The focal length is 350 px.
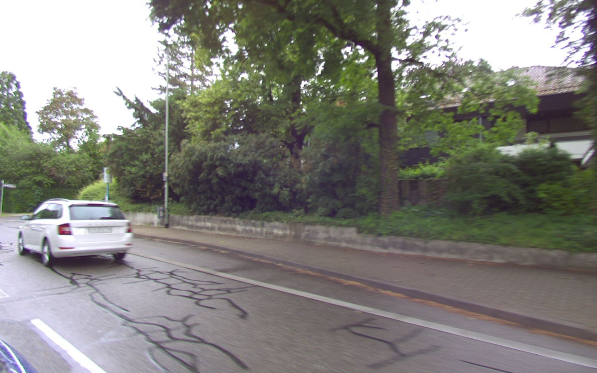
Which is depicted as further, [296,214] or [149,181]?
[149,181]

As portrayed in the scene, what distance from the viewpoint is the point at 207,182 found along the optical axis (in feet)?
49.8

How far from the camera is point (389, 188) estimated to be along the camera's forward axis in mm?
10617

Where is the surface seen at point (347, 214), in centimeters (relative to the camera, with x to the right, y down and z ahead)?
(150, 83, 1074)

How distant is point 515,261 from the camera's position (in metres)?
7.40

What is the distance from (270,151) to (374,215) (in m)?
5.28

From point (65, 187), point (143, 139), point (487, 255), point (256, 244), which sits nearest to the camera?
point (487, 255)

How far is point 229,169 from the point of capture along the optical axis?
44.0ft

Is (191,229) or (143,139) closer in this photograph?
(191,229)

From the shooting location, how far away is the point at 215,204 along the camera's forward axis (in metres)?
15.0

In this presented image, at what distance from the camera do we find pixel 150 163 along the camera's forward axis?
18.1 metres

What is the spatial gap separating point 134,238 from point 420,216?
7602 mm

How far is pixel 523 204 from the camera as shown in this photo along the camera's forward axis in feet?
31.2

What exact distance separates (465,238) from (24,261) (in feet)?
34.4

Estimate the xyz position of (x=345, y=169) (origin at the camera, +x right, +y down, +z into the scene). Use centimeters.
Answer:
(146, -51, 1109)

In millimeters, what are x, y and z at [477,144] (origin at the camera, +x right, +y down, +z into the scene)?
(8537, -1948, 16817)

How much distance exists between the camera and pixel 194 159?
551 inches

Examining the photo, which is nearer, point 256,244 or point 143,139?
point 256,244

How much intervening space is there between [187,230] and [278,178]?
5656 mm

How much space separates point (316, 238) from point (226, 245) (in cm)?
306

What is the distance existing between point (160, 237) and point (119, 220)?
0.85 metres

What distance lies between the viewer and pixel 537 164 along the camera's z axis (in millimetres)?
9074

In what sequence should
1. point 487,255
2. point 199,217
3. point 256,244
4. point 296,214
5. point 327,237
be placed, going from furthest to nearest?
point 199,217, point 296,214, point 256,244, point 327,237, point 487,255
